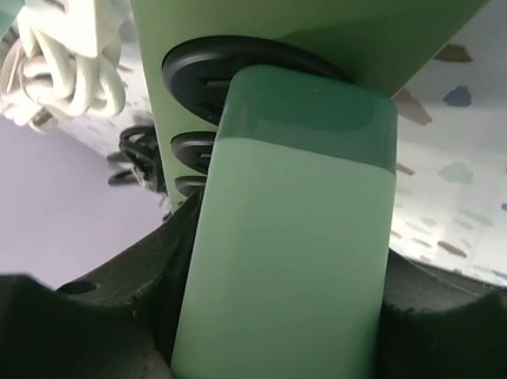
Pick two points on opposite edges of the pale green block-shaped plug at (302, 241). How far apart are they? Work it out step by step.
Real size ≈ 3.1 cm
Edges: (199, 223), (385, 256)
Size in pixels = √((385 - 199)² + (256 - 223)²) = 189 px
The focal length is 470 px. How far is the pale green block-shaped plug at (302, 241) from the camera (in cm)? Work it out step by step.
Depth = focal length · real size / size in pixels = 470 · 3.1 / 189 = 7.7 cm
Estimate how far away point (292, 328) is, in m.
0.047
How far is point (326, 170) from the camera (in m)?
0.077
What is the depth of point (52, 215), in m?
0.720
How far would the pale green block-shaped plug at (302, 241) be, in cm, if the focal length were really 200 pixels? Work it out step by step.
Depth = focal length · real size / size in pixels = 200 · 3.1 / 189 = 3.3 cm
